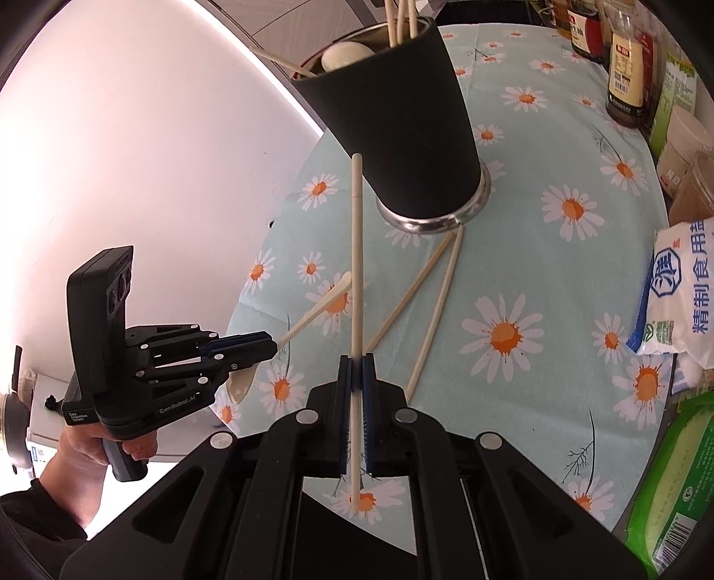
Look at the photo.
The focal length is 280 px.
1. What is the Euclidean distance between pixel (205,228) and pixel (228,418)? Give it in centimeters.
Looks like 126.9cm.
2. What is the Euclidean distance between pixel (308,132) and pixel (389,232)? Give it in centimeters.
Looks like 171.4cm.
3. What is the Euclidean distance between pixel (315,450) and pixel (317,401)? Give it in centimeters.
Looks like 2.2cm.
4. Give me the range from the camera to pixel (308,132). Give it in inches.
62.3in, roughly.
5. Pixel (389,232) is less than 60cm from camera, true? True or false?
true
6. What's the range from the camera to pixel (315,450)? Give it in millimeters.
Estimated at 70mm.
